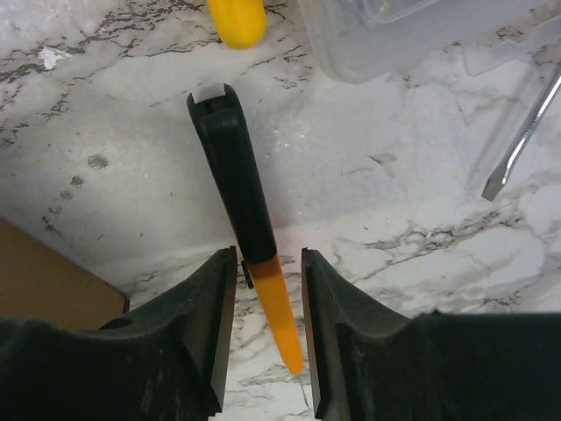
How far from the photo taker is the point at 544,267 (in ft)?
0.77

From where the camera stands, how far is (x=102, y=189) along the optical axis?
139 millimetres

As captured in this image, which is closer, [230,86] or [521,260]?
[230,86]

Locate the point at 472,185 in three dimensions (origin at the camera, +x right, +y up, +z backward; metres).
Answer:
(0.101, 0.015, -0.183)

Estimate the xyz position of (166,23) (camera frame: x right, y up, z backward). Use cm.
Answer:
(-4.0, 6.5, -11.6)

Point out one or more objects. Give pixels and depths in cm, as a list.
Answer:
- black-and-orange utility knife [241,193]: 12.7 cm
- bare metal screwdriver shaft [521,140]: 16.4 cm
- box [44,272]: 13.5 cm

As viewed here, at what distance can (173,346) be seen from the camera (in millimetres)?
68

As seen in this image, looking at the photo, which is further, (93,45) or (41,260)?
(41,260)

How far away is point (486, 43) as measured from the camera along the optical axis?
14.6cm

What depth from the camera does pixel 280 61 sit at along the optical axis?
13.1cm

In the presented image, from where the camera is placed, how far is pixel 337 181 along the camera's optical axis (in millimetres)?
163

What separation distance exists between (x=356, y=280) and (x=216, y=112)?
5.06 inches

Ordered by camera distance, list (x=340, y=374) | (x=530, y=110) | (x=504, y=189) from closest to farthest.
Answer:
(x=340, y=374) < (x=530, y=110) < (x=504, y=189)

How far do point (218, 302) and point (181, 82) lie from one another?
0.08 m

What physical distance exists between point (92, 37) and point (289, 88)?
0.07 meters

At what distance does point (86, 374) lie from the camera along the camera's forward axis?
0.146 ft

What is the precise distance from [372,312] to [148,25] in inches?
4.53

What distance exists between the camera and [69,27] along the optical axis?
11.1cm
